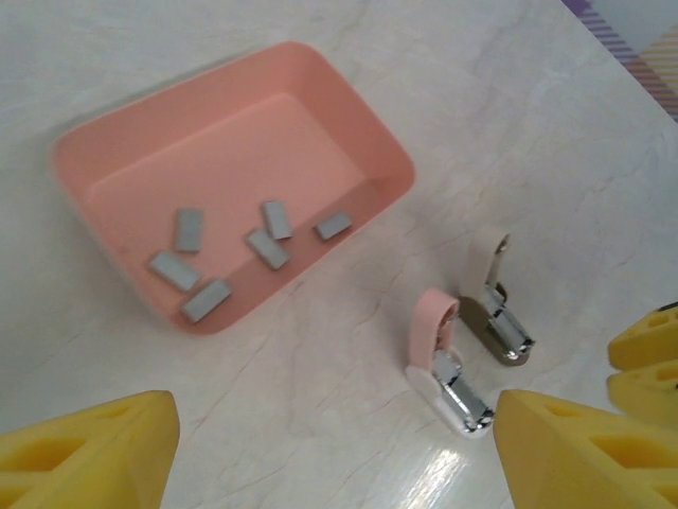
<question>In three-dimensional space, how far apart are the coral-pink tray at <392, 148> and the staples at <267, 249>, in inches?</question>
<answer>4.2 inches</answer>
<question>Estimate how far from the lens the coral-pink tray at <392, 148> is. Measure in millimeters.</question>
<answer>278 millimeters</answer>
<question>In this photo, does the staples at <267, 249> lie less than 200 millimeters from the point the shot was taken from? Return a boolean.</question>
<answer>false</answer>
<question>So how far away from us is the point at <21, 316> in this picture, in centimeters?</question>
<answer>21.3 centimeters</answer>
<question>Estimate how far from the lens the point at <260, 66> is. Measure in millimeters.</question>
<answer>274 millimeters</answer>
